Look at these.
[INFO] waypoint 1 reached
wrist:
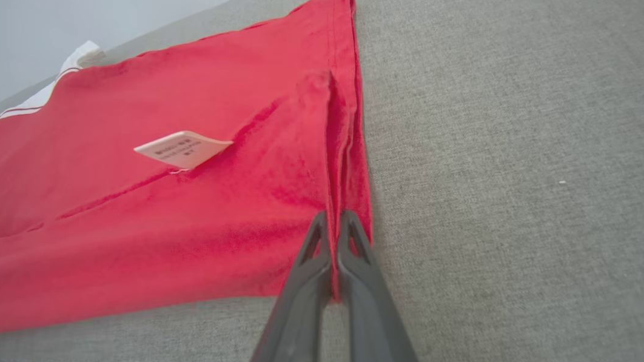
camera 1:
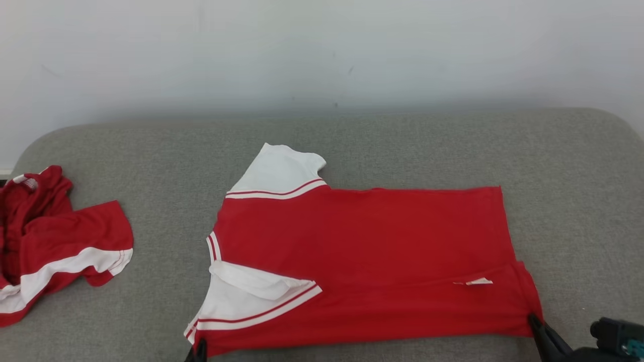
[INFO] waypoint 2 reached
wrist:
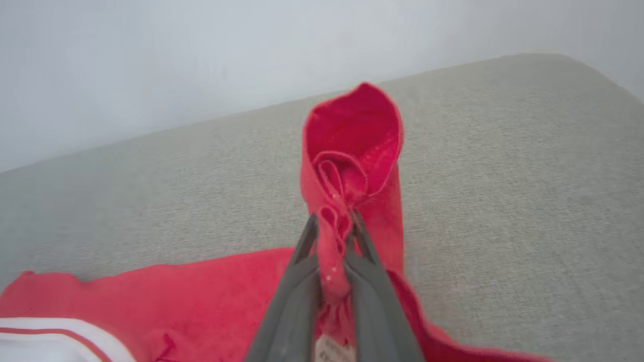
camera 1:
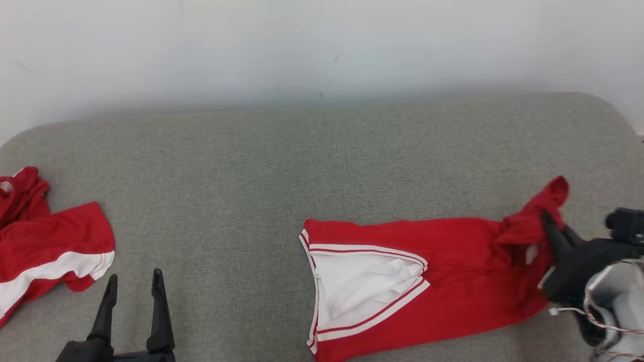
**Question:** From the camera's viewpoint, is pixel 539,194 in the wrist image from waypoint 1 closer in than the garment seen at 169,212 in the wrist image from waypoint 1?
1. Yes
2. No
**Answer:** 1.

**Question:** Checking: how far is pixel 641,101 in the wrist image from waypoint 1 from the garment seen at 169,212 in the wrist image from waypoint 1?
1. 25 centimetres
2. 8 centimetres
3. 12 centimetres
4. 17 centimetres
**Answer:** 1.

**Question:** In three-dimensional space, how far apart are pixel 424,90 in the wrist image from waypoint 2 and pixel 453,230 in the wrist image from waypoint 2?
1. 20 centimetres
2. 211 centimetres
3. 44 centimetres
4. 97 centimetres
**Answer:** 1.

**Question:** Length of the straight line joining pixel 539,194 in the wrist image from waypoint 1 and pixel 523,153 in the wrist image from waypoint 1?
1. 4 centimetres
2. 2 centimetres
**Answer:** 2.

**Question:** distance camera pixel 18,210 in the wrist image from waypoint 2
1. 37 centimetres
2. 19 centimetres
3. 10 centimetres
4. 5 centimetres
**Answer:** 1.

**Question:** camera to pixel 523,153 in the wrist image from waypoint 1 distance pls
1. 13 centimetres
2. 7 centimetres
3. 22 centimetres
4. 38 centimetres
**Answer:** 1.

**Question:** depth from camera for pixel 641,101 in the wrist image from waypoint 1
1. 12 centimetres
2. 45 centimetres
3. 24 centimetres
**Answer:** 1.

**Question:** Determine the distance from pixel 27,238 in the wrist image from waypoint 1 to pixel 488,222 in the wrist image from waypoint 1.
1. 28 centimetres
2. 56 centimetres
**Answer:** 1.

